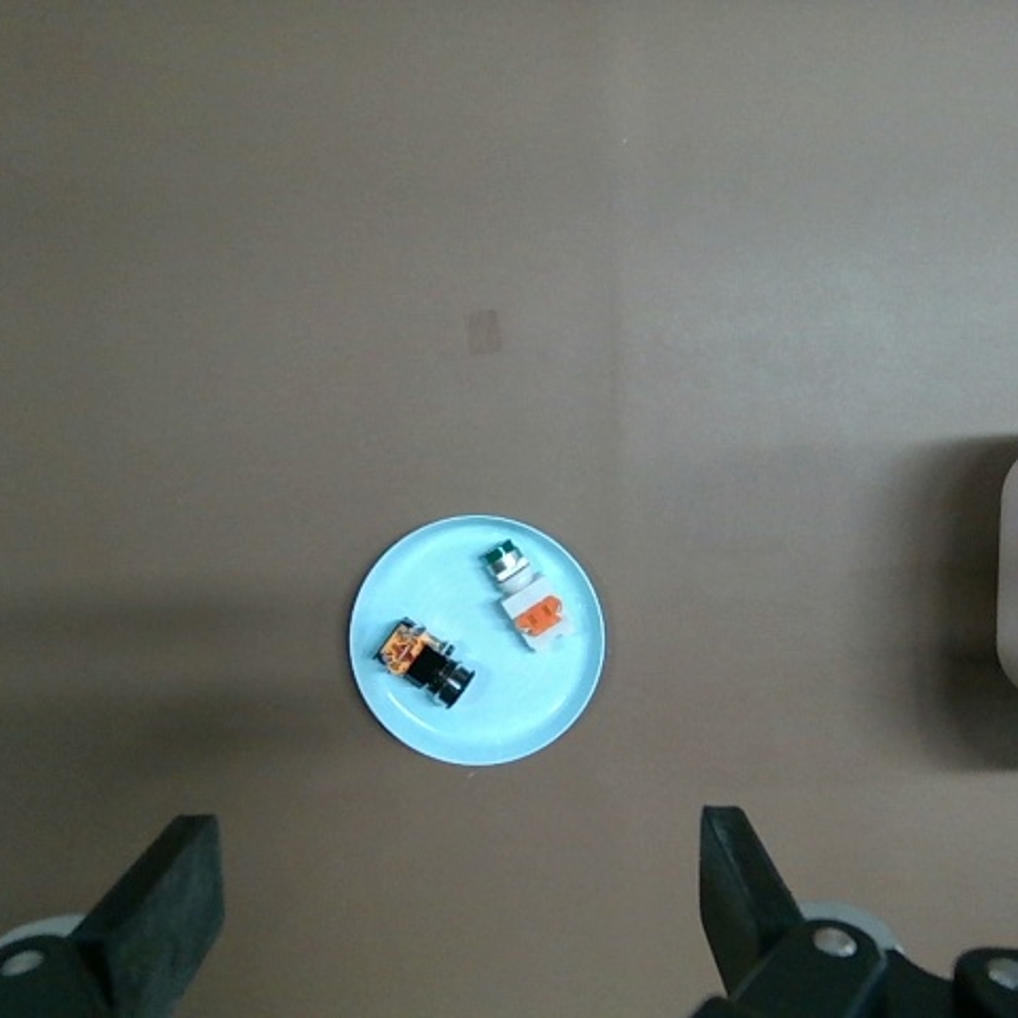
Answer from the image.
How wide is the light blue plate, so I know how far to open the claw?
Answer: 18.4cm.
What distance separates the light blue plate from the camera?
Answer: 61.2cm.
